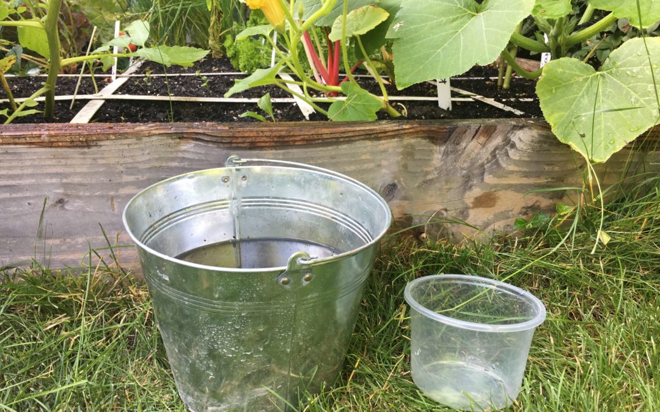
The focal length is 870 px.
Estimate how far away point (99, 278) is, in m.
1.216
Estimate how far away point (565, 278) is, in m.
1.222
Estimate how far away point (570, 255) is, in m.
1.234
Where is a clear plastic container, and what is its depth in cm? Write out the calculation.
Location: (470, 338)
Edges: (454, 274), (488, 408)
Span in pixels = sqrt((488 - 454)**2 + (408 - 274)**2) = 138 px
Actual span ~ 17.5 cm
Depth = focal length * actual span / span in pixels = 870 * 17.5 / 138 = 110.3 cm
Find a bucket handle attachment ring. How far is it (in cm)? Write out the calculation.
Location: (297, 270)
Edges: (282, 285), (310, 256)
Span in pixels = sqrt((310 - 282)**2 + (285 - 256)**2) = 40 px
Actual span ~ 4.3 cm
Depth = focal length * actual span / span in pixels = 870 * 4.3 / 40 = 93.5 cm
